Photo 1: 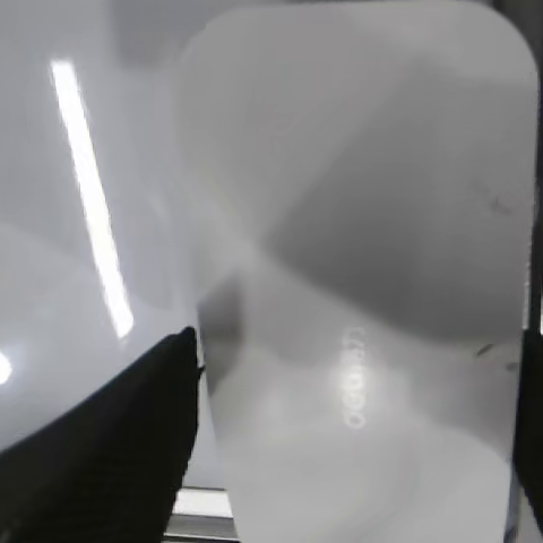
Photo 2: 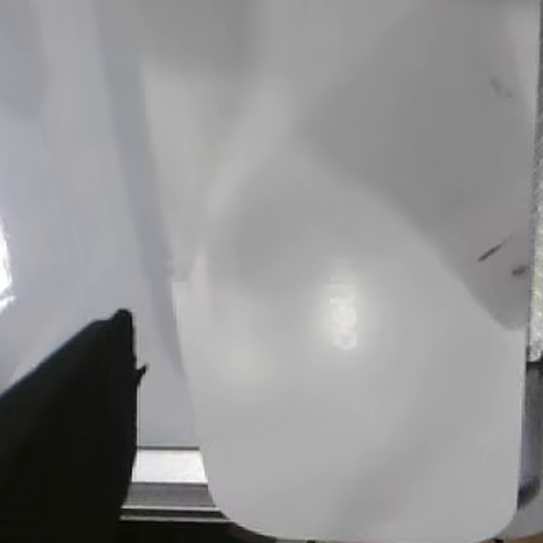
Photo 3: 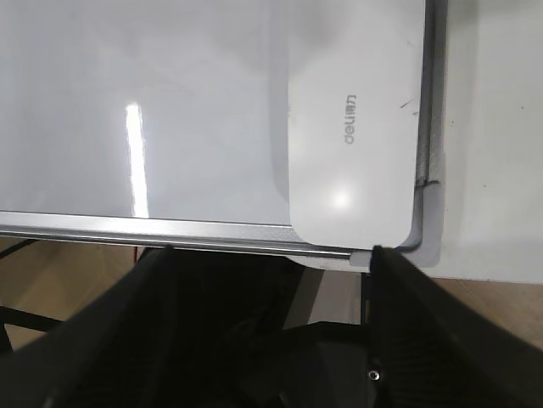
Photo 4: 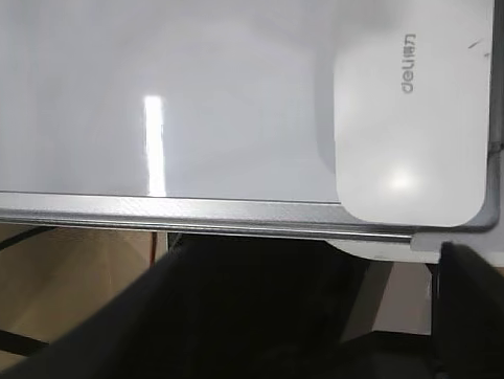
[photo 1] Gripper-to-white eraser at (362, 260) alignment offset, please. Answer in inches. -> Right 0.1 inches and up 1.2 inches
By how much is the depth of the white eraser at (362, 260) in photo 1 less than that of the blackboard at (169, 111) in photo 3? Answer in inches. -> 6.1 inches
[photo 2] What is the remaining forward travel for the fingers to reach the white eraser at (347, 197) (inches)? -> 0.7 inches
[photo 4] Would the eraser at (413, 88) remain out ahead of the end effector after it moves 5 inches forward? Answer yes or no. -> No
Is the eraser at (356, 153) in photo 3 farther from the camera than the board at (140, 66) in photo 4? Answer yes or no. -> No
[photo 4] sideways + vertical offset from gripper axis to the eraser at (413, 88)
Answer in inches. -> Right 1.6 inches and up 0.8 inches
